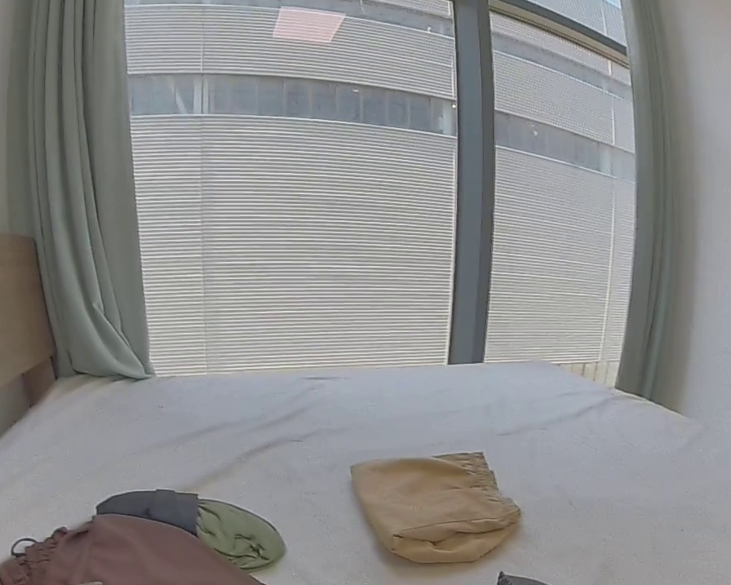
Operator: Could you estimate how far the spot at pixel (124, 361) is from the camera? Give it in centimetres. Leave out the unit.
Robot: 120.7
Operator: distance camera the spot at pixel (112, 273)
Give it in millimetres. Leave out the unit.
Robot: 1204
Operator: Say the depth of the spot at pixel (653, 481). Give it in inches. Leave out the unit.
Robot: 29.0
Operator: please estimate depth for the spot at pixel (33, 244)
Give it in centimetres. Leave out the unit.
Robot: 107.4
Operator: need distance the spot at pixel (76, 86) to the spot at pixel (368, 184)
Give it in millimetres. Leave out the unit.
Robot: 1088
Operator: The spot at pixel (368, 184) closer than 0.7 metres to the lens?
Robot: No.
